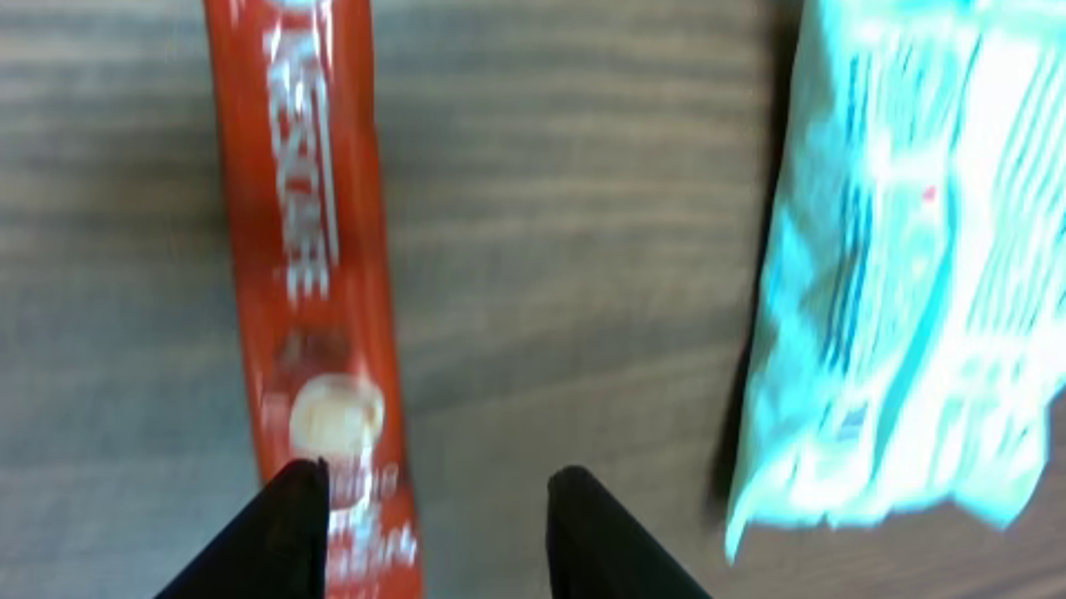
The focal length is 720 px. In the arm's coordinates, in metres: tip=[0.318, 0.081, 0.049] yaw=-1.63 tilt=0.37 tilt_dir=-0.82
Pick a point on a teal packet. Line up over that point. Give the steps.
Teal packet: pixel (966, 212)
Where the gripper would land: (376, 370)
Offset right in the picture ≈ 0.117 m
Offset up in the picture ≈ 0.031 m
Picture right, in the arm's axes = (cos(yaw), sin(yaw)) = (cos(-1.63), sin(-1.63)) = (-0.059, -0.998)
Picture up, in the arm's axes = (-sin(yaw), cos(yaw)) = (0.998, -0.059)
Move = offset right × picture right + offset up × picture up = 0.117 × (-0.059, -0.998) + 0.031 × (0.998, -0.059) = (0.024, -0.119) m
New position = tip + move = (0.318, 0.081) + (0.024, -0.119) = (0.342, -0.038) m
Distance to move = √(0.024² + (-0.119)²) = 0.121 m
Lined up before moving (within 0.02 m)? 0.121 ≥ 0.02, so no
